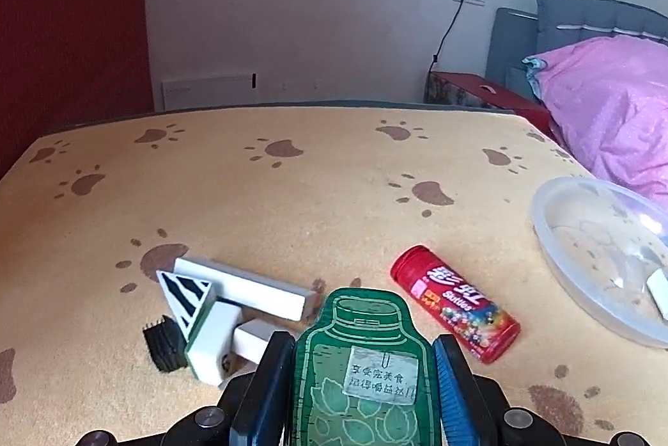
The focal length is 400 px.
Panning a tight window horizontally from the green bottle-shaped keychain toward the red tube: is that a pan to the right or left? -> right
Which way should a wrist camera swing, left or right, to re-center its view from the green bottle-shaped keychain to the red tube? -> right
